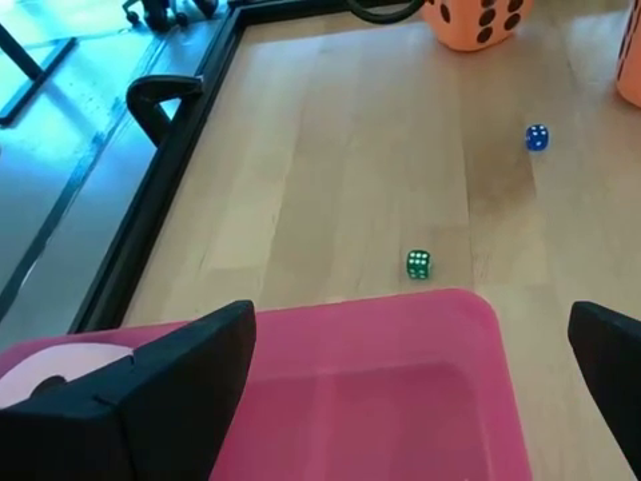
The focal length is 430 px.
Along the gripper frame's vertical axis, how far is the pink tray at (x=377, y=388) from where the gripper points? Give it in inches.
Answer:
Move 4.4 in down.
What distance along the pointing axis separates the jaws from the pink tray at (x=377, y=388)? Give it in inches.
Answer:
Roughly 4.5 in ahead of the tips.
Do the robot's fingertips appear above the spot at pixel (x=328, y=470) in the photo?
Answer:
Yes.
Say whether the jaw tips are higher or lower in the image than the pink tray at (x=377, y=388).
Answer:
The jaw tips are higher in the image.
